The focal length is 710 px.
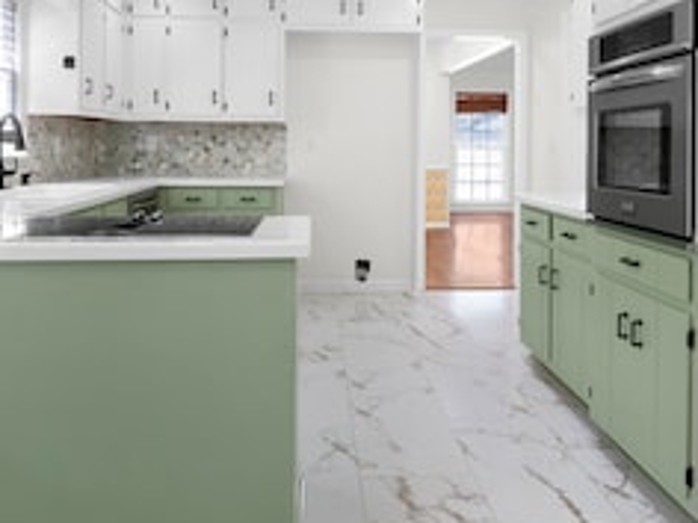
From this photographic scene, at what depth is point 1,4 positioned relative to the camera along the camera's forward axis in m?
3.58

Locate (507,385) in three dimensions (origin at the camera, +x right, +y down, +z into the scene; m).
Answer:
(0.80, 0.58, 3.70)

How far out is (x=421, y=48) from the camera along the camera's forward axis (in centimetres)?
534

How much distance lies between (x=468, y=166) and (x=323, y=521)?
9.92 metres

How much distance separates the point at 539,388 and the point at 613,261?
3.70 ft

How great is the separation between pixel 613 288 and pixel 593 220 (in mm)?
294

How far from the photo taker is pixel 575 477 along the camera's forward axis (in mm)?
2716

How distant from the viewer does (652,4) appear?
7.48ft

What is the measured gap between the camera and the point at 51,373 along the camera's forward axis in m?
1.88

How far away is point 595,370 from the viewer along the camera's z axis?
2.97 meters

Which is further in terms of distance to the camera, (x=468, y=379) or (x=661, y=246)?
(x=468, y=379)

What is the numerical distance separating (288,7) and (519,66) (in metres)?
1.95

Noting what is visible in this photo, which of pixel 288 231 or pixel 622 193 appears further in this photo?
pixel 622 193

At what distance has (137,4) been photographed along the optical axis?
5004 millimetres

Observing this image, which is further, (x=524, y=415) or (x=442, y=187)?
(x=442, y=187)

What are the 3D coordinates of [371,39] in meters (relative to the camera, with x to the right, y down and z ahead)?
(0.18, -1.83, 5.55)

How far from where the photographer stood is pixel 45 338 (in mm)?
1861

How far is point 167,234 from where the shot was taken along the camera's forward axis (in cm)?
208

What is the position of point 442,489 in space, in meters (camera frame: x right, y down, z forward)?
(0.33, 0.76, 2.64)

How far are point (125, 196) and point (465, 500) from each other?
7.95 feet

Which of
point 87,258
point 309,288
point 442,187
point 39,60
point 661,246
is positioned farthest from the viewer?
point 442,187

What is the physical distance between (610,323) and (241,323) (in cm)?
155

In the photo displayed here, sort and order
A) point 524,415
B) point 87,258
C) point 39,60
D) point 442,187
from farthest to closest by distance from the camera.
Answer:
point 442,187, point 39,60, point 524,415, point 87,258
